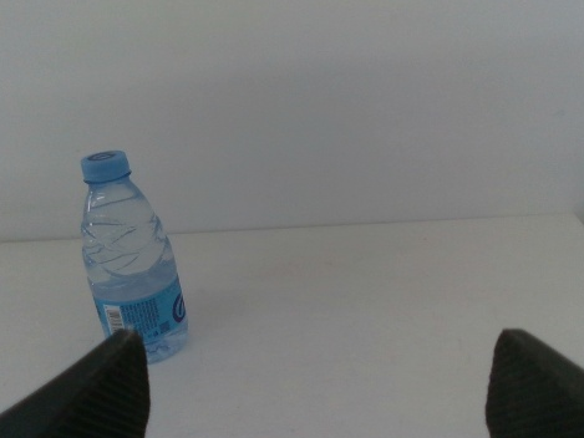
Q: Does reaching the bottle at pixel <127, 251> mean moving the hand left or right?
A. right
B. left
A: B
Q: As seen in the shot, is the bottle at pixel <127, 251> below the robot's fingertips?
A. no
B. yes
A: A
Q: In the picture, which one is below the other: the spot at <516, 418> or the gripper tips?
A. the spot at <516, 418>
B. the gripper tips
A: A
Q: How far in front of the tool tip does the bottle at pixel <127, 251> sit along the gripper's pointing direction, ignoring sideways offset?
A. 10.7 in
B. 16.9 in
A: A
